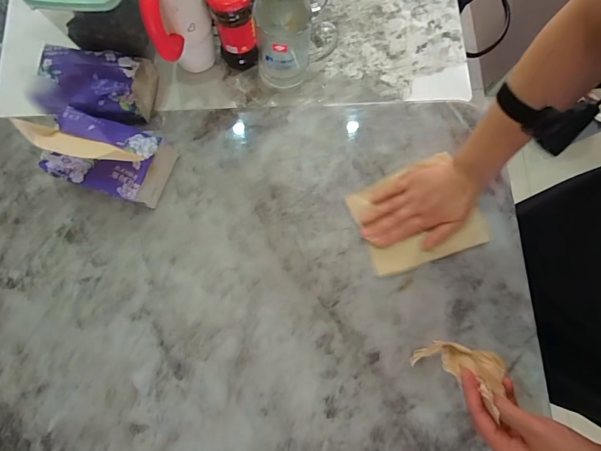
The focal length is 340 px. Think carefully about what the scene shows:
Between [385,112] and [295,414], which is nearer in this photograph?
[295,414]

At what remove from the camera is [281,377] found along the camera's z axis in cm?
48.3

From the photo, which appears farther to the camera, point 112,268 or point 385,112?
point 385,112

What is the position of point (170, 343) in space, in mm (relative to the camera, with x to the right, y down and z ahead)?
(-187, 169, 488)

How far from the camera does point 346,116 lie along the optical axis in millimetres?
564

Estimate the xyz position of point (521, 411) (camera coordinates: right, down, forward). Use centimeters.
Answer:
(22.5, 19.0, 34.7)

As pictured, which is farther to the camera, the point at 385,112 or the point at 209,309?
the point at 385,112

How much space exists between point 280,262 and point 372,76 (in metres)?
0.357

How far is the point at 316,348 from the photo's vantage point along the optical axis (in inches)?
19.33

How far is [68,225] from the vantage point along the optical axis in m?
0.518

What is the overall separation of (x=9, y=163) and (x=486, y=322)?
2.531 feet

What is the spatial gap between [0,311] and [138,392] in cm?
23.4

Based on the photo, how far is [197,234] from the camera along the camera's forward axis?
1.702ft

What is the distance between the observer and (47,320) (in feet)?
1.604

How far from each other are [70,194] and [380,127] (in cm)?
50.1

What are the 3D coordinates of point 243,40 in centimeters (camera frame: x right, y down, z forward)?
(-8.7, -28.2, 51.8)

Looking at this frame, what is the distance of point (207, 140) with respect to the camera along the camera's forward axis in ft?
1.793

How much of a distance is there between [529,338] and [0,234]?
802 millimetres

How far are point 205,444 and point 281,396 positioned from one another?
0.118m

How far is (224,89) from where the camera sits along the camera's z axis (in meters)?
0.579

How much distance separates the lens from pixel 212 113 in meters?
0.558
